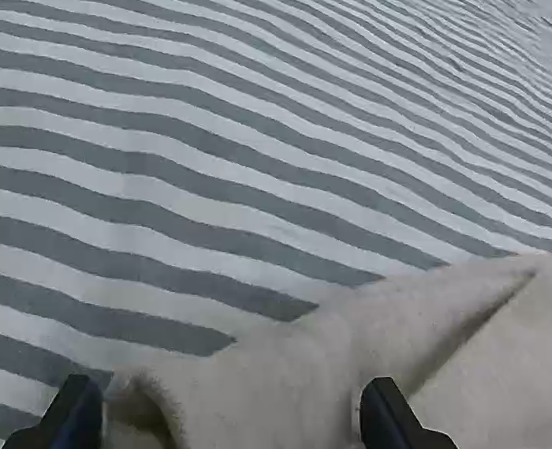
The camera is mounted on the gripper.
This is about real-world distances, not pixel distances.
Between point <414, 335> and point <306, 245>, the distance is 4.6 centimeters.
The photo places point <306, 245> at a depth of 16.0 centimeters.
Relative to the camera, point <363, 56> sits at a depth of 24.8 centimeters.
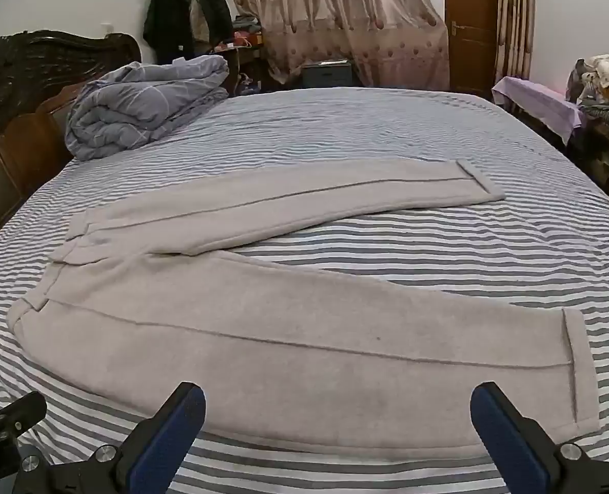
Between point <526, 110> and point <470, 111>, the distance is 148.0 centimeters.
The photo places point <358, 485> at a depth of 17.3 centimeters.
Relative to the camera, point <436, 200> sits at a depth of 46.3 centimeters.
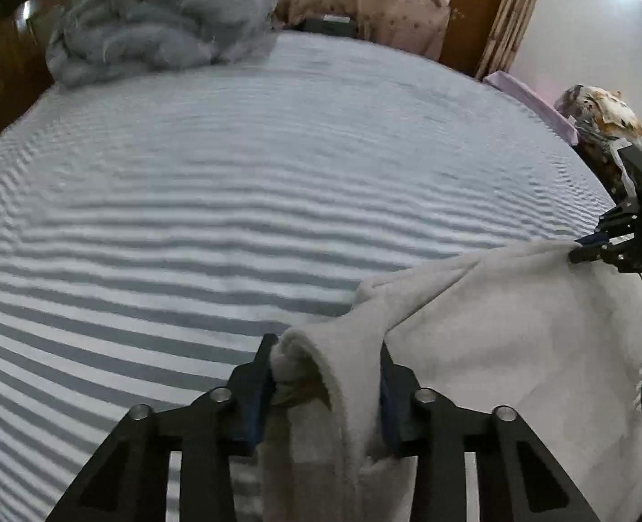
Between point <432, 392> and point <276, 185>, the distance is 18.1 centimeters.
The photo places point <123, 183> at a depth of 18.7 centimeters.
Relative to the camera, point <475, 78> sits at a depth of 237.1 centimeters.
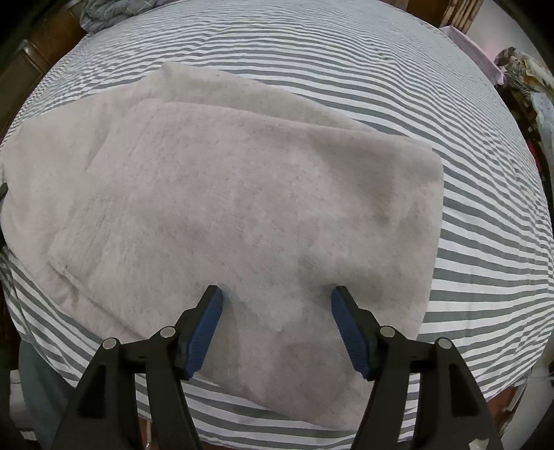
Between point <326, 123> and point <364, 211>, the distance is 7.8 centimeters.
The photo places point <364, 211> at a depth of 13.6 centimeters.
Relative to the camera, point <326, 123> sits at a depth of 15.2 centimeters.
